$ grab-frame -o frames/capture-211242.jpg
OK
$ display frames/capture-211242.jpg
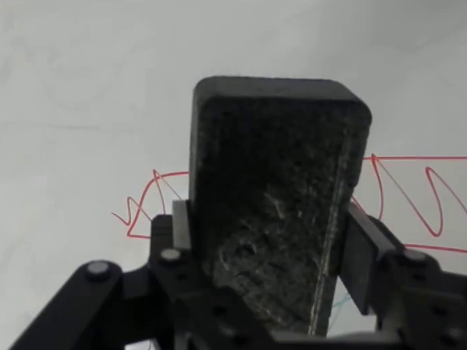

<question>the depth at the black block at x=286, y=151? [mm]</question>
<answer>142 mm</answer>
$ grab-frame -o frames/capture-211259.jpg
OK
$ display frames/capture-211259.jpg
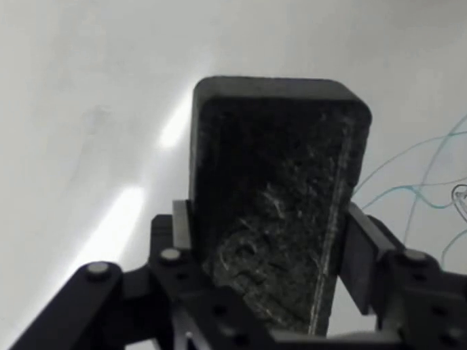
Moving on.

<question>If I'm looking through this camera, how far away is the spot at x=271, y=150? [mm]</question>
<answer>140 mm</answer>
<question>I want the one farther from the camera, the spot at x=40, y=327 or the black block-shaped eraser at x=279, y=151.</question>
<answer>the black block-shaped eraser at x=279, y=151</answer>
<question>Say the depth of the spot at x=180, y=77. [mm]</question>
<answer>311 mm</answer>
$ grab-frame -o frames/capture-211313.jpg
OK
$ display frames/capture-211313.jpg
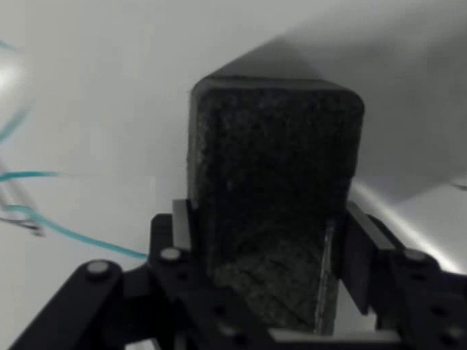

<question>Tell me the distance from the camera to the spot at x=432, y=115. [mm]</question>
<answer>180 mm</answer>
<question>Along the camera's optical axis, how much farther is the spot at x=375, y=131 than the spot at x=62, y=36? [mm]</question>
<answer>31 mm</answer>
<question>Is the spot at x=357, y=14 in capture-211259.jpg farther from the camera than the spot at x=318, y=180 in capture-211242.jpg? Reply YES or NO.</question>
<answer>YES</answer>
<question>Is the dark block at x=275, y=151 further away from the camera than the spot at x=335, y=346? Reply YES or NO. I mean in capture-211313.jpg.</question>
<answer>YES</answer>
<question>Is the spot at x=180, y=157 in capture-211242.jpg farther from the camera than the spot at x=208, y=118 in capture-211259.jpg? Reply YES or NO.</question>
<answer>YES</answer>
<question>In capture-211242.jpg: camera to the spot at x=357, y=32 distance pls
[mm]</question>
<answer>328 mm</answer>
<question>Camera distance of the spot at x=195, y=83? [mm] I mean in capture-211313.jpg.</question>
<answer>161 mm</answer>
